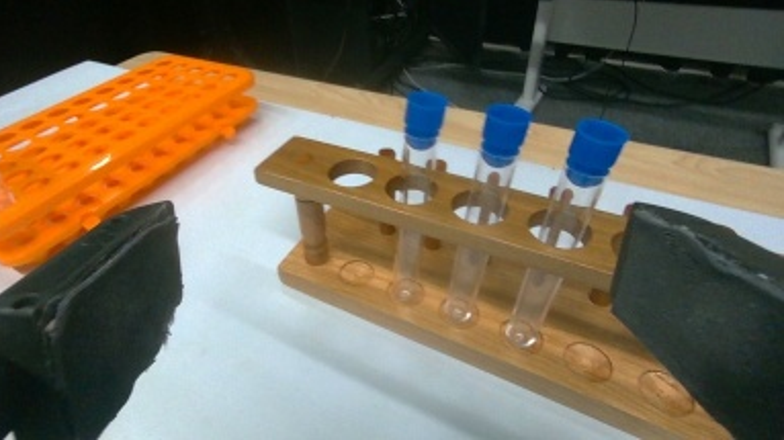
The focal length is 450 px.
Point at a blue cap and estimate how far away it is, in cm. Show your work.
Pixel: (426, 103)
Endpoints: (426, 93), (426, 148)
Size in pixels = 148 − 93 = 55 px
True size ≈ 2.2 cm
Distance = focal length × true size ÷ size in pixels = 450 × 2.2 ÷ 55 = 18.0 cm
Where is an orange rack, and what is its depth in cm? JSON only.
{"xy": [89, 152], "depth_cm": 31.7}
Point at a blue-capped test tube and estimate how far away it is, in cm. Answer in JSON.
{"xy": [600, 138], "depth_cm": 14.4}
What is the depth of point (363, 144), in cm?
38.5
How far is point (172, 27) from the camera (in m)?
1.527
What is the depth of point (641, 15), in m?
1.361
